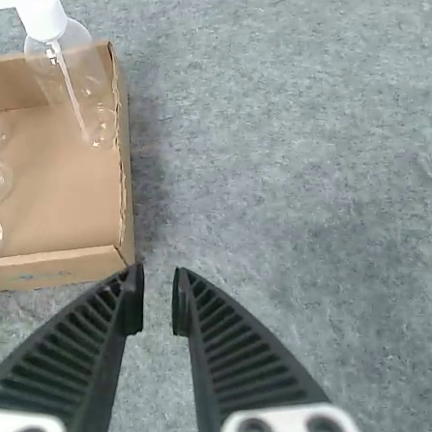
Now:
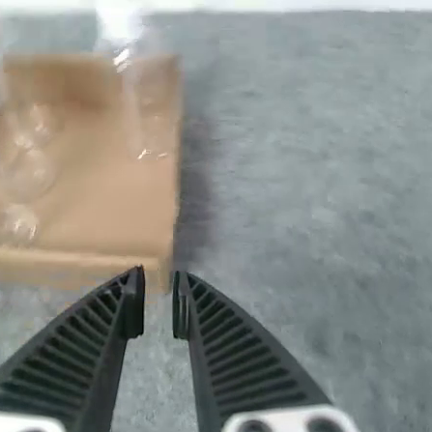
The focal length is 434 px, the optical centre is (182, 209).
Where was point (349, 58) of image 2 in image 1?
[283, 14]
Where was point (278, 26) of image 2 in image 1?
out of view
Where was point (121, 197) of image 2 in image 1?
[80, 190]
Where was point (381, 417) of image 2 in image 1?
[344, 354]
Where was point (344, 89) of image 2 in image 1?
[281, 46]
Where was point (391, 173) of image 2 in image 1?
[334, 123]
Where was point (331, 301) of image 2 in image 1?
[289, 255]
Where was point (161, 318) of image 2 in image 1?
hidden
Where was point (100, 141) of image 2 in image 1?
[52, 138]
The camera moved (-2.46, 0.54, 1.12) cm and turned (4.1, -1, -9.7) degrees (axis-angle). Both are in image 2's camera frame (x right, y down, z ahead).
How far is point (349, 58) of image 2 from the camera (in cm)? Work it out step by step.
In image 1: (283, 14)
Lens distortion: small
Without the rotation = (283, 14) rotated by (-4.1, 1, 9.7) degrees = (316, 69)
Shift in x = 316 - 349 = -33 px
Pixels from centre = 316 - 182 = 134 px
Depth = (focal length * move right - pixels from centre * move ahead) / shift = (434 * (-2.46) - 134 * 1.12) / (-33) = (-1067.64 - 150.08) / (-33) = -1217.72 / (-33) = 36.9 cm
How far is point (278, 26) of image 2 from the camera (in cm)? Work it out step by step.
In image 1: out of view, so can't triangulate
Depth: about 39.6 cm
